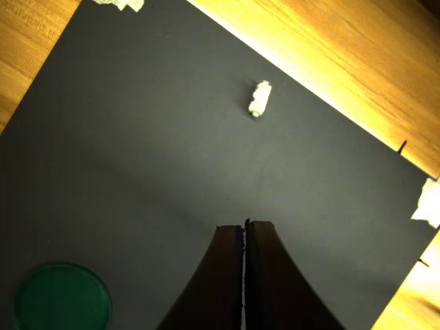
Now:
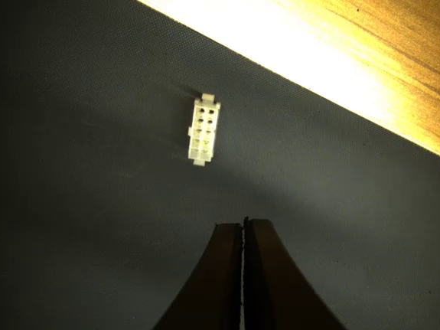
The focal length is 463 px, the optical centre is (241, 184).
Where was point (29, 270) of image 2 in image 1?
[144, 164]
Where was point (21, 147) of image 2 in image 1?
[159, 90]
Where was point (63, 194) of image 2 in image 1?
[174, 121]
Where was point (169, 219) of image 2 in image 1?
[229, 147]
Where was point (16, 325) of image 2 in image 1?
[126, 198]
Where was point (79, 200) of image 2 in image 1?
[182, 127]
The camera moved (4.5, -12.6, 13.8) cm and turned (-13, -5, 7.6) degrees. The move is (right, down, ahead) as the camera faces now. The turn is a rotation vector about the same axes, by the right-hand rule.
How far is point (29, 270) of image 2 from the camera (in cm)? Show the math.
Match in image 1: (144, 164)
Lens distortion: small
Corrected for the turn = (144, 164) rotated by (13, 5, -7.6) degrees = (174, 68)
Parallax in y = 68 − 270 = -202 px
Pixels from centre = 68 − 184 = -116 px
Depth = (focal length × move down − pixels from centre × move ahead) / parallax = (463 × (-12.6) − (-116) × 13.8) / (-202) = (-5833.8 − (-1600.8)) / (-202) = -4233 / (-202) = 21.0 cm
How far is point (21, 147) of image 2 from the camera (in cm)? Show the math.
Match in image 1: (159, 90)
Lens distortion: small
Corrected for the turn = (159, 90) rotated by (13, 5, -7.6) degrees = (176, -14)
Parallax in y = -14 − 147 = -161 px
Pixels from centre = -14 − 184 = -198 px
Depth = (focal length × move down − pixels from centre × move ahead) / parallax = (463 × (-12.6) − (-198) × 13.8) / (-161) = (-5833.8 − (-2732.4)) / (-161) = -3101.4 / (-161) = 19.3 cm
